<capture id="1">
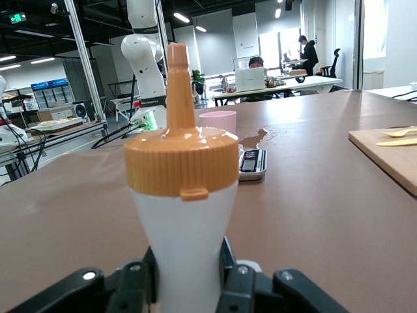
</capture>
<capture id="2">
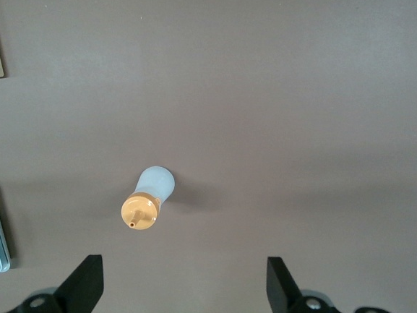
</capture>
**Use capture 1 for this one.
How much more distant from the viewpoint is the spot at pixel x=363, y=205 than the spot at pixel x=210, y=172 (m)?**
0.243 meters

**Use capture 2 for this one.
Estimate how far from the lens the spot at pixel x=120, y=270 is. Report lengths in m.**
0.607 meters

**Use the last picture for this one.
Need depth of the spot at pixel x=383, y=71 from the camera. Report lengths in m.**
0.502 meters

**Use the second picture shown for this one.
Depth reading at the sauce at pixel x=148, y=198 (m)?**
0.406 meters

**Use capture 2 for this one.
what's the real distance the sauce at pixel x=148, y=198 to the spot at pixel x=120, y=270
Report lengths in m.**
0.296 meters

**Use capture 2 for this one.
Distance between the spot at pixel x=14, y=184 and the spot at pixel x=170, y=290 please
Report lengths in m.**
0.404 meters

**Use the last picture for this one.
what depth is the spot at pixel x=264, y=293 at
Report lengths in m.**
0.604 meters

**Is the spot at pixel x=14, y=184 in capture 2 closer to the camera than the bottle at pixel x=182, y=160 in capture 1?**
nope

